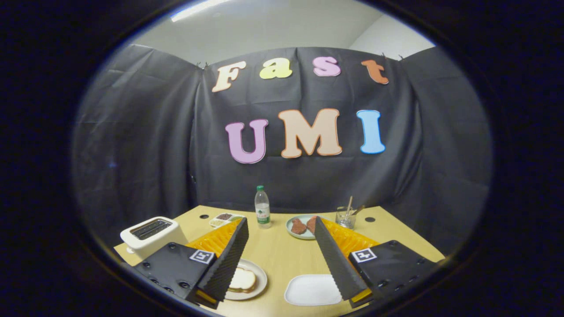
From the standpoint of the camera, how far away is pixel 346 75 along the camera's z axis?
0.800 m

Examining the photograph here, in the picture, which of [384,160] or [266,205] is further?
[384,160]

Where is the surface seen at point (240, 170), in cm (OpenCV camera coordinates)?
(-32.5, 5.1, 98.5)

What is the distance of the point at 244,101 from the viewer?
92.4 centimetres

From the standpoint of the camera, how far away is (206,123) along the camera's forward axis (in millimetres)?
964

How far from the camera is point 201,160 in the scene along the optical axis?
957 mm

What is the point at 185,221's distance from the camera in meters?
0.610

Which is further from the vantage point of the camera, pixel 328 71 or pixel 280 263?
pixel 328 71

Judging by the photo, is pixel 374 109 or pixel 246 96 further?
pixel 246 96

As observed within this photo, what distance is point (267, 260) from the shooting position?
38.4 cm

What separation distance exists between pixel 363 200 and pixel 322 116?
26.34 inches

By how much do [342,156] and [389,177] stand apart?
0.353 meters

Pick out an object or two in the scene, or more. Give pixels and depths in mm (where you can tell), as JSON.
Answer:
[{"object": "water bottle", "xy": [262, 208]}, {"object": "white tray", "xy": [312, 289]}, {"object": "round pale plate", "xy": [261, 277]}, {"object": "wooden table", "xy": [282, 255], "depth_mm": 417}, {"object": "white toaster", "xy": [152, 234]}]

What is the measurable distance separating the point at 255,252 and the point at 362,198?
719mm

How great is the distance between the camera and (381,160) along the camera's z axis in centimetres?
77.7

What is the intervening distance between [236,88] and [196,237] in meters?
1.145

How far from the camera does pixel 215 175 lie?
0.978 metres

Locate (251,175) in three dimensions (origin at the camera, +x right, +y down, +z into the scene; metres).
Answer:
(-0.239, 0.089, 0.978)
